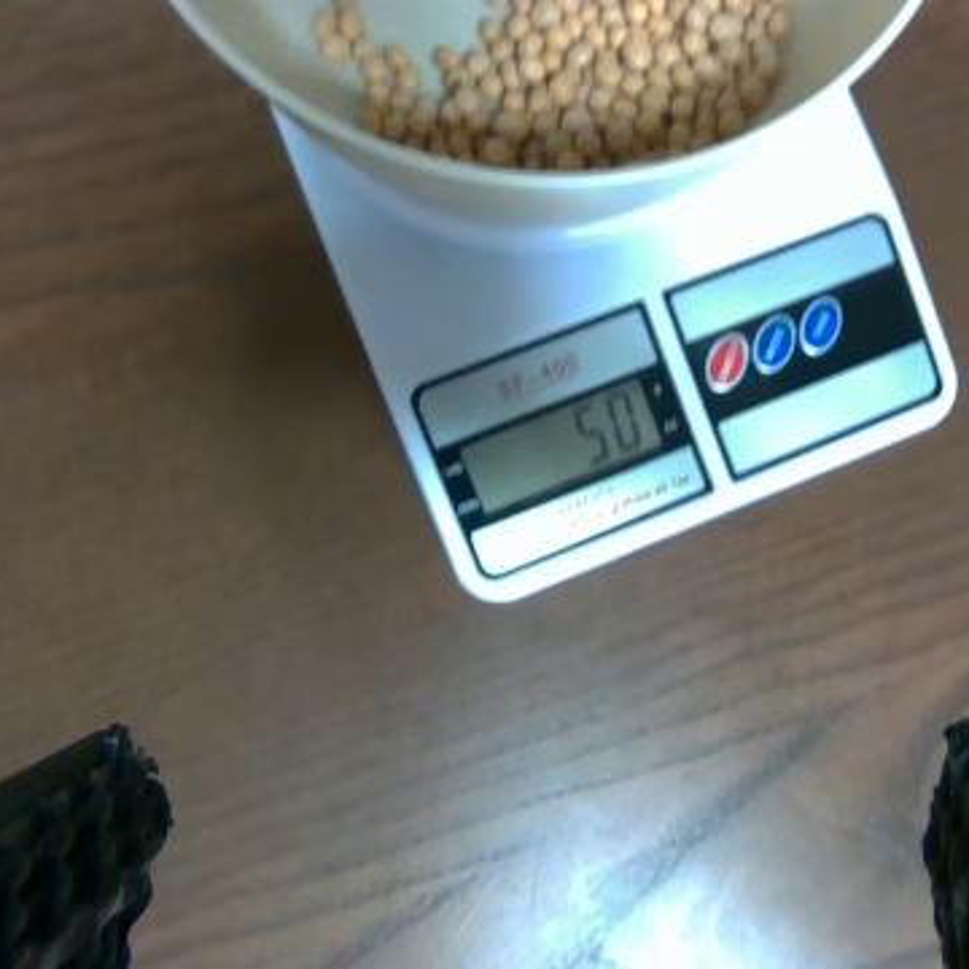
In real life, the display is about 5.3 cm long.
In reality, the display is 2.0 cm wide.
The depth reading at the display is 23.8 cm.
